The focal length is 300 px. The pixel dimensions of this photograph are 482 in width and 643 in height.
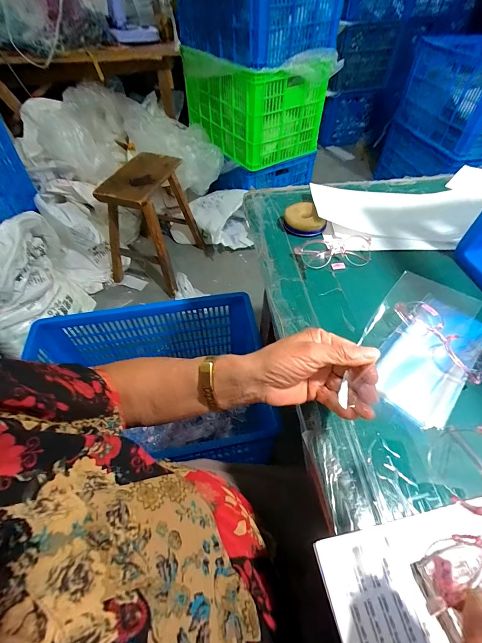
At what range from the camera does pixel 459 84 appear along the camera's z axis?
147.2 centimetres

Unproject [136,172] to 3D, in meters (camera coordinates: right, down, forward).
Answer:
(-0.434, -0.619, 1.245)

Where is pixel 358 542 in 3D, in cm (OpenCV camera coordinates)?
(9.8, 18.5, 25.2)

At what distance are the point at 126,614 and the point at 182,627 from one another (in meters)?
0.05

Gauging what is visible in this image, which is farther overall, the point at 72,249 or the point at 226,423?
the point at 72,249

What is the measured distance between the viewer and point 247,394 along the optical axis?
30.6cm

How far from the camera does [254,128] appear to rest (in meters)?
1.31

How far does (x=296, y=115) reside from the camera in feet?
4.40

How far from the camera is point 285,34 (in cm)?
113.8

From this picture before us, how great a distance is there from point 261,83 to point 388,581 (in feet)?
4.84

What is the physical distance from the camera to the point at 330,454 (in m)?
0.30

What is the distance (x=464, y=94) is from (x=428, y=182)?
1.34m

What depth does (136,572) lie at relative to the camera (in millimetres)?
208

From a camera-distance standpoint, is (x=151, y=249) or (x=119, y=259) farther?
(x=151, y=249)

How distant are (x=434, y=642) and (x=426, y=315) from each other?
0.32 meters

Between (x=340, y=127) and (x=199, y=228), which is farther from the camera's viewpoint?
(x=340, y=127)

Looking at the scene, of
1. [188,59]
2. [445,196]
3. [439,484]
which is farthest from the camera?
[188,59]

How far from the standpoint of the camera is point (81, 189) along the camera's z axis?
128.0cm

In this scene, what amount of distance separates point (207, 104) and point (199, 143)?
0.34 m

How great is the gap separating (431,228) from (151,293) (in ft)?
4.00

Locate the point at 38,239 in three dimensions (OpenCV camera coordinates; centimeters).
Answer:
(-76.5, -30.9, 113.4)

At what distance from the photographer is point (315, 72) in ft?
3.97

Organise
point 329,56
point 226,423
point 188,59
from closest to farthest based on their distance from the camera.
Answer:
point 226,423 < point 329,56 < point 188,59
